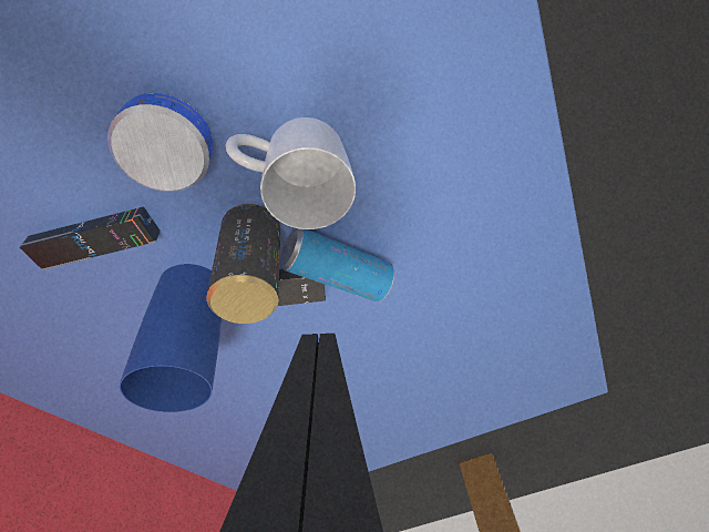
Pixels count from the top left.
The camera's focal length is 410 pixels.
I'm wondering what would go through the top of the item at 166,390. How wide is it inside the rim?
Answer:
about 9 centimeters
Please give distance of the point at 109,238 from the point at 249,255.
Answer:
about 17 centimeters
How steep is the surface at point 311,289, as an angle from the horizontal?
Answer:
about 0 deg
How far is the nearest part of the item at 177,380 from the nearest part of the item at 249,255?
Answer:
about 5 centimeters
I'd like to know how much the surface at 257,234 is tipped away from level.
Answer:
about 90 deg
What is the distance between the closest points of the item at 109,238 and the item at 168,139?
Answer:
about 5 centimeters
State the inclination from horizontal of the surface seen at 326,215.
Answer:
about 88 deg
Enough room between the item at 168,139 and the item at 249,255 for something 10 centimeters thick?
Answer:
no
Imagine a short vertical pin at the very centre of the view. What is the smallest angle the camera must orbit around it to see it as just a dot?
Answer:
about 43 deg
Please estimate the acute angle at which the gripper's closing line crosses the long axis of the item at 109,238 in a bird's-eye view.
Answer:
about 11 deg
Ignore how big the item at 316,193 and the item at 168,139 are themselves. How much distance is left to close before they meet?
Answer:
about 2 centimeters
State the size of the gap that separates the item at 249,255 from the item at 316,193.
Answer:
about 4 centimeters
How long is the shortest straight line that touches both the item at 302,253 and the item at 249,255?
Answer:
about 1 centimeter
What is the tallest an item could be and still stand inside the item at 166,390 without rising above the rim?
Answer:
about 14 centimeters
